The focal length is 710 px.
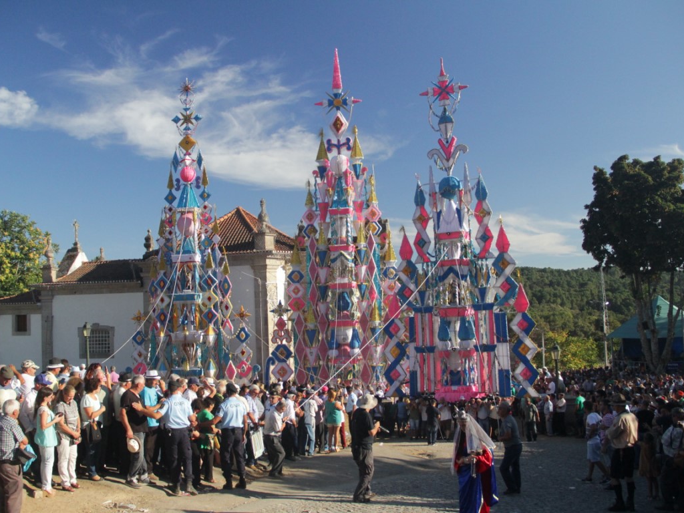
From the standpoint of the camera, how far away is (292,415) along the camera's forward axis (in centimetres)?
1386

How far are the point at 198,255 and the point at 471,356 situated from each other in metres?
10.0

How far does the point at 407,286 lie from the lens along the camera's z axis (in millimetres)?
21616

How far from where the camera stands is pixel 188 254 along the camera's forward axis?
2436 cm

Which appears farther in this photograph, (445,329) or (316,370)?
(316,370)

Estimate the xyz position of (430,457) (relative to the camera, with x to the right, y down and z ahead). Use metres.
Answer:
(1.99, 4.52, 15.93)

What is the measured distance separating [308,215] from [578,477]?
583 inches

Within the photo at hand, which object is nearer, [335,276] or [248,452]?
[248,452]

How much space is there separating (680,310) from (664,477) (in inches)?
881

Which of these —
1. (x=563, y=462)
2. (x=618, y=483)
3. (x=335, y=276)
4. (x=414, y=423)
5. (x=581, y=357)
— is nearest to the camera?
(x=618, y=483)

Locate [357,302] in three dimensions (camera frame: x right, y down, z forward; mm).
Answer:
(535, 1591, 24191)

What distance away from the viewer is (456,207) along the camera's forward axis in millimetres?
21212

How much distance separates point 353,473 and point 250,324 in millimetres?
19387

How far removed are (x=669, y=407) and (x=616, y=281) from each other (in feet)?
239

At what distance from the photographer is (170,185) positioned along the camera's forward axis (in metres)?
24.8

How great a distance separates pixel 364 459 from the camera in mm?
10511

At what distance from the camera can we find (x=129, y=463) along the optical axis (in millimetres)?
10839

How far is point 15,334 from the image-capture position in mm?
37129

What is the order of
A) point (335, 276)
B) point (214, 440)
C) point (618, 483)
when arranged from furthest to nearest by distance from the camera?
point (335, 276) → point (214, 440) → point (618, 483)

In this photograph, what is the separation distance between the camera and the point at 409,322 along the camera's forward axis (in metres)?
21.7

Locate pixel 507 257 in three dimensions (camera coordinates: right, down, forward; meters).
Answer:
(4.85, 0.03, 20.73)

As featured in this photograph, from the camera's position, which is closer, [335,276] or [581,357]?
[335,276]

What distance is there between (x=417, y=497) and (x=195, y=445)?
3.59 m
